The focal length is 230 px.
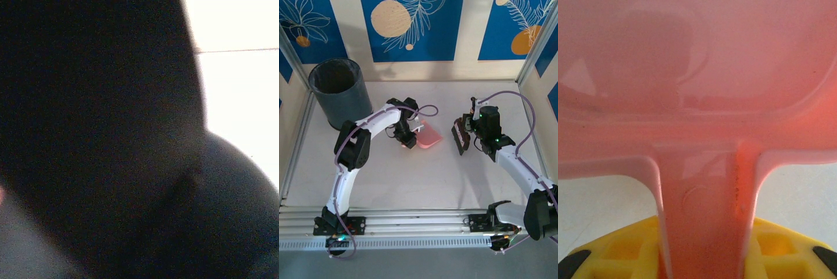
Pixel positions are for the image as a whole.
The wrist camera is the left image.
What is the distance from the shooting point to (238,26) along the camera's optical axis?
1.349 feet

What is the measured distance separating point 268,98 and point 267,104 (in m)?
0.01

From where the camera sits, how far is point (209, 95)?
1.257 ft

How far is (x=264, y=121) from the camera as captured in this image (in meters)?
0.34

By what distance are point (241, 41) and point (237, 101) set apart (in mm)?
144

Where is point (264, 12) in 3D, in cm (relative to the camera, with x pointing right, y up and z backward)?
(20.8, 21.2, -38.8)

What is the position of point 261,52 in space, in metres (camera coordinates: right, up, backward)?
(0.223, 0.160, -0.428)

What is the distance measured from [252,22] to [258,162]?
0.26 metres

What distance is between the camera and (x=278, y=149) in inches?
12.38

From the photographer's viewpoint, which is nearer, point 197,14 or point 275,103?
point 275,103

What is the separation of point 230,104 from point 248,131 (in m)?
0.06

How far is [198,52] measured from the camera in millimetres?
450

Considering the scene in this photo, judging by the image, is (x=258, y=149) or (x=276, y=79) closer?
(x=258, y=149)

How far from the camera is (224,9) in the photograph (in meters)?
0.39

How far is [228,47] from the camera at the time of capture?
1.464 ft

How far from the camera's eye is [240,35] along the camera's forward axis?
424mm
